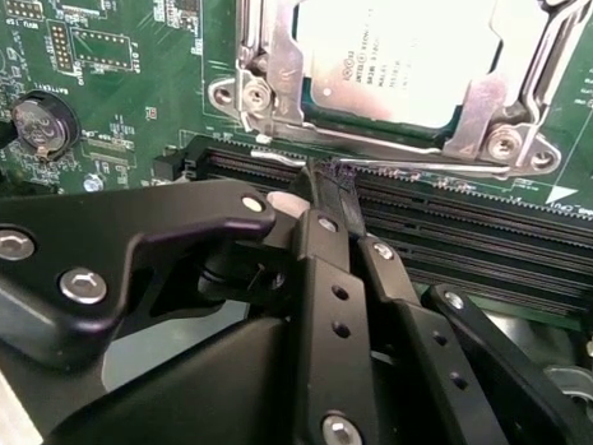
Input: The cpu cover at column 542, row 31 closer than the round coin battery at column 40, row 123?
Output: Yes
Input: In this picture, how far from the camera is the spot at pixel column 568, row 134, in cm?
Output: About 13.5 cm from the camera.
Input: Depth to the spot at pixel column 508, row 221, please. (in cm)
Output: About 15.3 cm from the camera.
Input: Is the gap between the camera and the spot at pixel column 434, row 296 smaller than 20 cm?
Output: Yes
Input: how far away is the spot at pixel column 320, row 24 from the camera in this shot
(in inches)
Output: It's roughly 5.0 in from the lens.
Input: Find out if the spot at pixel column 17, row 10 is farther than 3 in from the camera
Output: Yes
